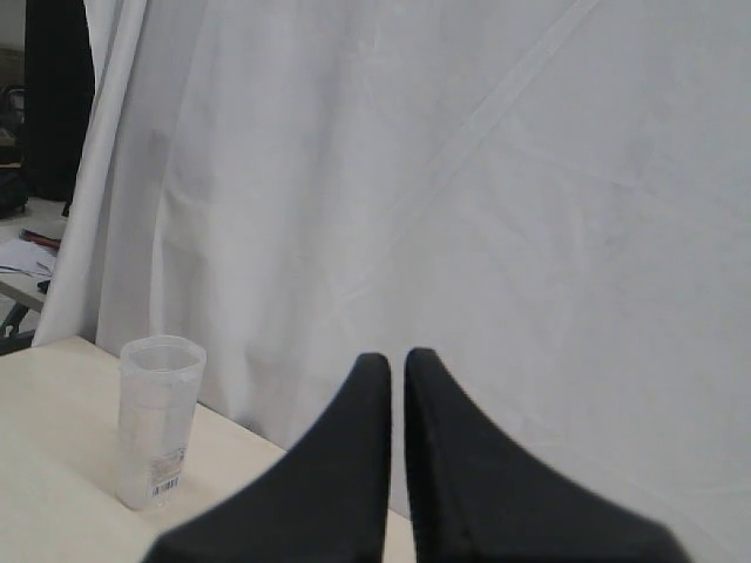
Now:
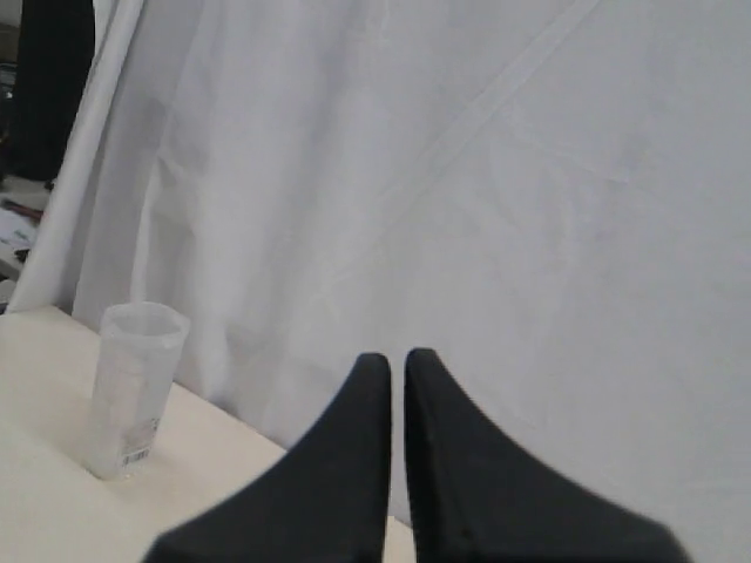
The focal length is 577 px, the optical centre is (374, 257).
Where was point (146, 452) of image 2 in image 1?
[175, 480]
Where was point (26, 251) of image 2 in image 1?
[47, 283]
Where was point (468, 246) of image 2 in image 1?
[476, 258]
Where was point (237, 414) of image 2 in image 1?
[262, 433]
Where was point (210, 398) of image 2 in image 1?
[235, 418]
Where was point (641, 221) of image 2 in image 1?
[648, 223]
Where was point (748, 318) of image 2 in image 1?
out of view
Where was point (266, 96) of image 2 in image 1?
[267, 121]
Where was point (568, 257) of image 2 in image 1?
[577, 264]
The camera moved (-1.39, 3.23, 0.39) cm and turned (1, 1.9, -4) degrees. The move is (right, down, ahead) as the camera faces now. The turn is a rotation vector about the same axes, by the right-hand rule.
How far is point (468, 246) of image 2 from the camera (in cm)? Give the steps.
In image 1: (476, 258)
Lens distortion: small
Without the rotation = (476, 258) rotated by (-1, -1.9, 4) degrees = (456, 274)
Parallax in y = 274 - 246 = 28 px
Pixels from centre = 274 - 257 = 17 px
Depth = (focal length * move down - pixels from centre * move ahead) / parallax = (577 * 3.23 - 17 * 0.39) / 28 = (1863.71 - 6.63) / 28 = 1857.08 / 28 = 66.3 cm
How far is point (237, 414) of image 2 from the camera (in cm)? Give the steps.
In image 1: (262, 433)
Lens distortion: small
Without the rotation = (262, 433) rotated by (-1, -1.9, 4) degrees = (229, 436)
Parallax in y = 436 - 414 = 22 px
Pixels from centre = 436 - 257 = 179 px
Depth = (focal length * move down - pixels from centre * move ahead) / parallax = (577 * 3.23 - 179 * 0.39) / 22 = (1863.71 - 69.81) / 22 = 1793.9 / 22 = 81.5 cm
